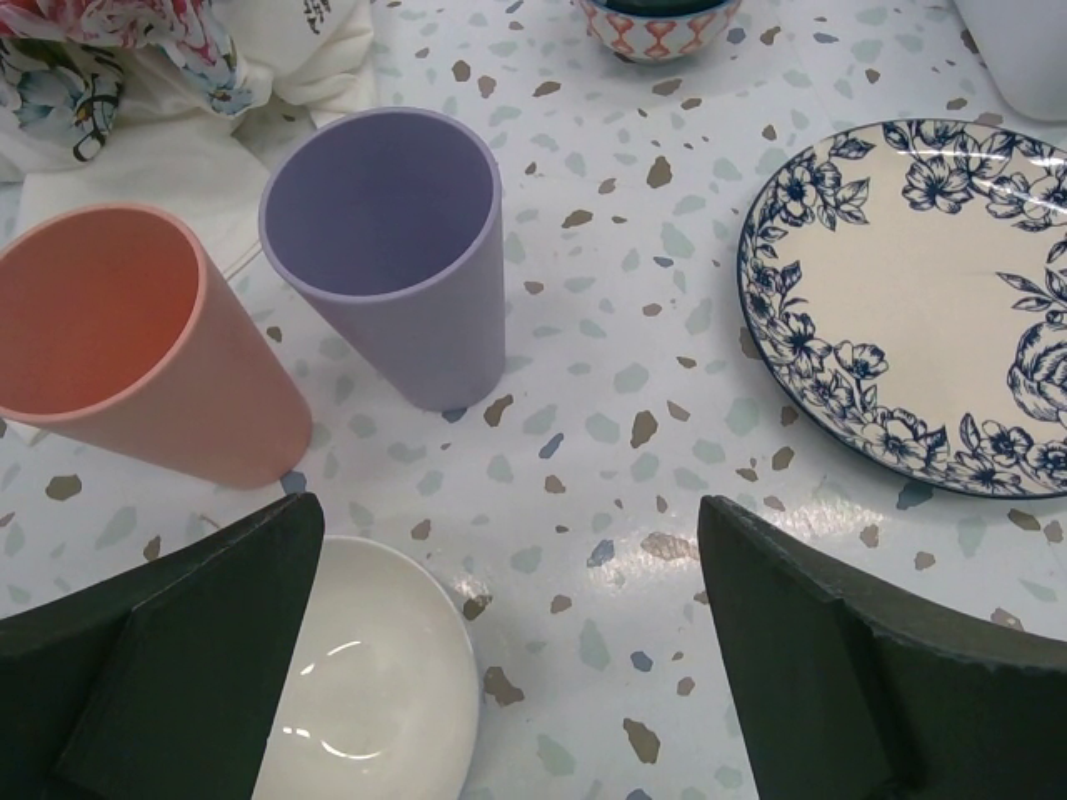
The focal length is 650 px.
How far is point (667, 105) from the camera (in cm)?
40.5
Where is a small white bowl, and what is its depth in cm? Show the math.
Pixel: (654, 40)
Endpoints: (589, 31), (722, 31)
Size in pixels = 722 − 589 = 133 px
Real size ≈ 7.9 cm
Distance from the camera = focal length × real size / size in pixels = 650 × 7.9 / 133 = 38.6 cm
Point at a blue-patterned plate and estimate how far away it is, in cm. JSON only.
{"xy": [902, 265], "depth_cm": 34.1}
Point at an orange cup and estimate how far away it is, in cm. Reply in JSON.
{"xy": [135, 357], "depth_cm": 28.6}
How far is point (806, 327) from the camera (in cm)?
32.7
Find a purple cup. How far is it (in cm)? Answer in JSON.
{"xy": [379, 217], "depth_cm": 27.9}
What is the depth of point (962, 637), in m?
0.071
